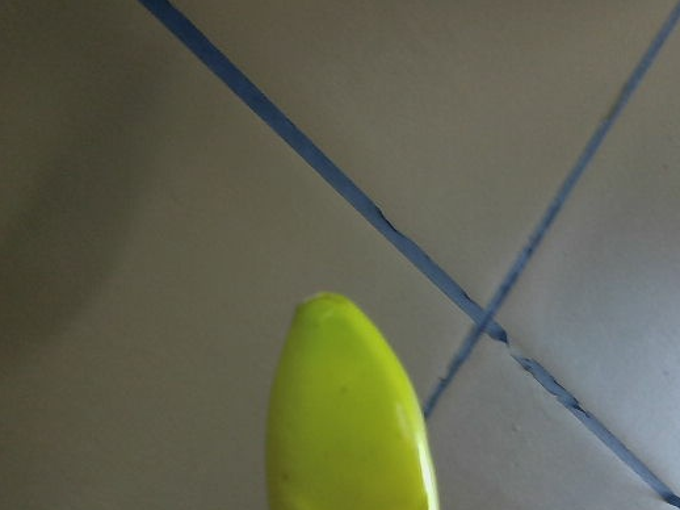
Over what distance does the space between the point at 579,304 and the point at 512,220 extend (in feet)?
0.317

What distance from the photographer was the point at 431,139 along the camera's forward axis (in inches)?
14.26

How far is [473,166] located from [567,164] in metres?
0.082

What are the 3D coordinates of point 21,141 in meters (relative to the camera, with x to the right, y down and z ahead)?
(-0.138, -0.049, 0.258)

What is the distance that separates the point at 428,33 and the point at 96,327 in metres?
0.239

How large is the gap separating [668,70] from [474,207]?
0.651ft

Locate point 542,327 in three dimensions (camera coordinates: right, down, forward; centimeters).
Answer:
(14.3, 5.1, 43.7)

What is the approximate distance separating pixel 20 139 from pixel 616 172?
0.385 m

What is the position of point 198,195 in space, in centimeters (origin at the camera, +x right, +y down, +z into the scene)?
(-7.0, -3.0, 30.0)

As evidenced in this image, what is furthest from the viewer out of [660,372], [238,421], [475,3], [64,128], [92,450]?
[660,372]

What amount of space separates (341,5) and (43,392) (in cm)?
24.3

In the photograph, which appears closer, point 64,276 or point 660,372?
point 64,276

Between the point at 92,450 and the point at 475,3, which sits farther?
the point at 475,3

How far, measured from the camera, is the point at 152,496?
31.6 centimetres

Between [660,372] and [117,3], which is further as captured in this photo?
[660,372]

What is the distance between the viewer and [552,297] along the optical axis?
436mm

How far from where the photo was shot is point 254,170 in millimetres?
312

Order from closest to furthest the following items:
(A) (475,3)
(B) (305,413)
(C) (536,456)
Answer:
1. (B) (305,413)
2. (A) (475,3)
3. (C) (536,456)

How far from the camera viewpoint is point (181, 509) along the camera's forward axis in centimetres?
32.5

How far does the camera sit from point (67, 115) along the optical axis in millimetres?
265

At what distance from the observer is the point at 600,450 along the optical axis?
1.624 feet

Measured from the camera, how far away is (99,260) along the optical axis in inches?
11.14

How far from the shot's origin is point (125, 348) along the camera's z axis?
29.6 centimetres
